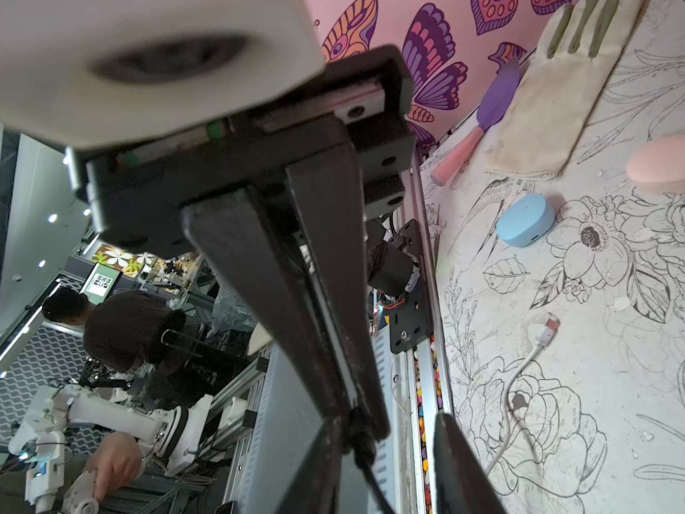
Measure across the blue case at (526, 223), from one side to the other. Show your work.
True span ≈ 4.3 cm
Opposite edges: (514, 203), (536, 239)
Span in pixels = √((536 - 514)² + (239 - 203)²) = 42 px
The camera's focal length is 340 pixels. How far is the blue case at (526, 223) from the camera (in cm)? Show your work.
Distance from the camera = focal length × true span / span in pixels = 340 × 4.3 / 42 = 34.8 cm
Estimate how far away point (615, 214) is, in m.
0.31
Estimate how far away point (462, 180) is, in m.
0.52
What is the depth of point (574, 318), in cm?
29.7
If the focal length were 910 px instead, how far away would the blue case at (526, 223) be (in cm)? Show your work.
Distance from the camera = focal length × true span / span in pixels = 910 × 4.3 / 42 = 93.2 cm
